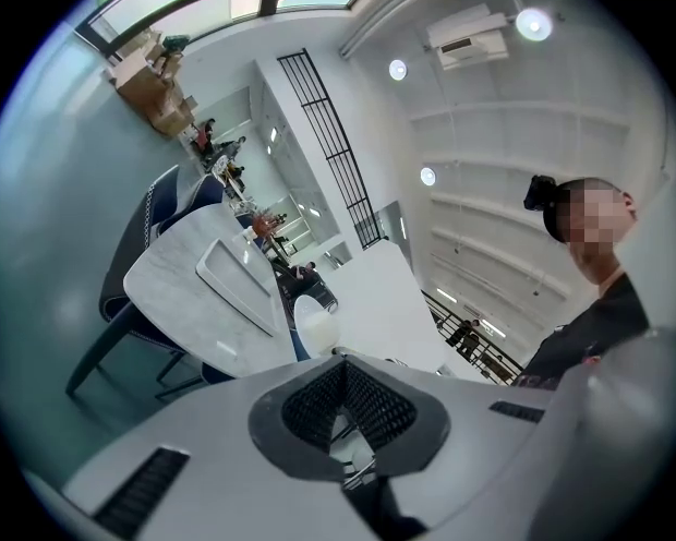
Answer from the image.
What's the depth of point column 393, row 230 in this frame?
Maybe 557.9 centimetres.
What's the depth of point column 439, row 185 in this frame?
Maybe 437.3 centimetres.
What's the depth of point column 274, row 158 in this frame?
Maybe 499.8 centimetres.
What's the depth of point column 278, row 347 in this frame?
Maybe 58.9 centimetres.
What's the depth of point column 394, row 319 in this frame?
Maybe 340.7 centimetres.
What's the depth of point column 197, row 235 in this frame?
Maybe 48.4 centimetres.
